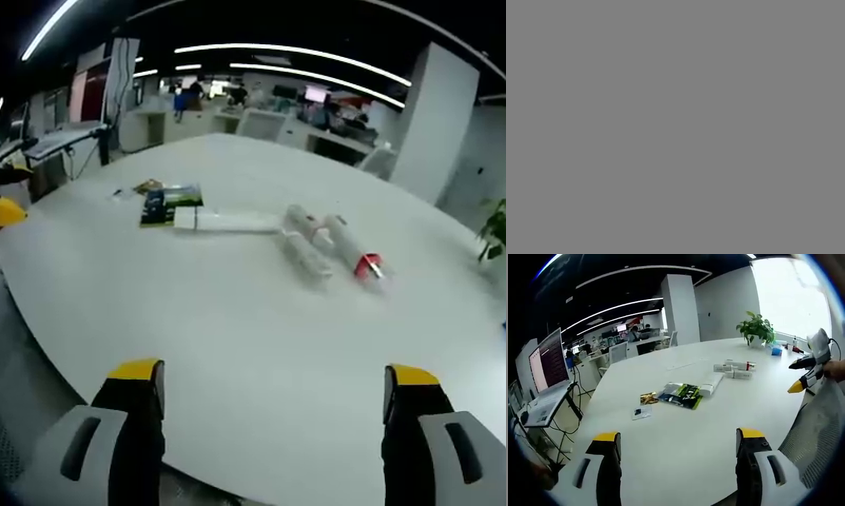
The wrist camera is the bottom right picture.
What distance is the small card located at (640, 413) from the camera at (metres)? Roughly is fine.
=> Around 0.32 metres
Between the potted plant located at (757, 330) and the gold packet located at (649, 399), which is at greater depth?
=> The potted plant
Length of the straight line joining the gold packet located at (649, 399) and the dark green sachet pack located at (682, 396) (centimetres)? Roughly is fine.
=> Around 12 centimetres
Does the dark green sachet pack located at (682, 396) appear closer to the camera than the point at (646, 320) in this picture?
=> Yes
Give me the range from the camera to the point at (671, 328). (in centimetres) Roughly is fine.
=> Around 296 centimetres
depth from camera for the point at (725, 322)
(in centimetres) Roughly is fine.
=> Around 267 centimetres
